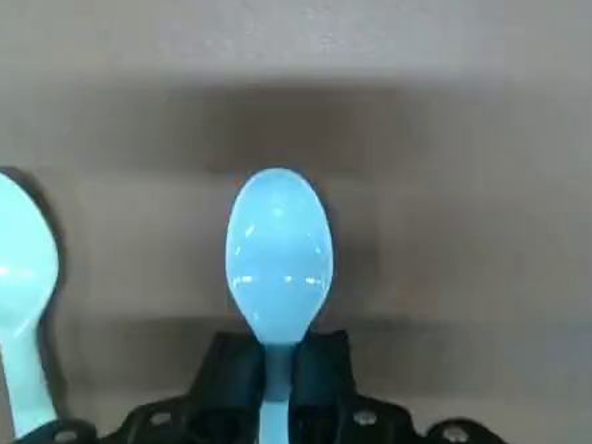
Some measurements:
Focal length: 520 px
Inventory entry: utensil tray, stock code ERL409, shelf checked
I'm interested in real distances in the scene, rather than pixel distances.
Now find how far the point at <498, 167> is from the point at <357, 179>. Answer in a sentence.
The direct distance between the point at <357, 179> and the point at <498, 167> works out to 4.4 centimetres.
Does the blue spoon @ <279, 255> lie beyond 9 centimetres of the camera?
Yes.
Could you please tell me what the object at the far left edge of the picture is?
It is a shiny mint-green spoon, partly cut off by the edge of the picture.
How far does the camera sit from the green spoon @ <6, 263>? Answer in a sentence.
The camera is separated from the green spoon @ <6, 263> by 17.0 centimetres.
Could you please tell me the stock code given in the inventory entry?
ERL409
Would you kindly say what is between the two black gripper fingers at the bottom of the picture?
The light blue spoon's handle
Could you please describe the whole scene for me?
Two shiny plastic spoons, one light blue and one mint green, are seen against a plain greyish-brown surface. Black gripper parts with screws are at the bottom, around the handle of the blue spoon. Soft shadows fall across the surface.
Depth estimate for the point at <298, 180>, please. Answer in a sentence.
Seen from the camera, the point at <298, 180> lies at a depth of 15.7 centimetres.
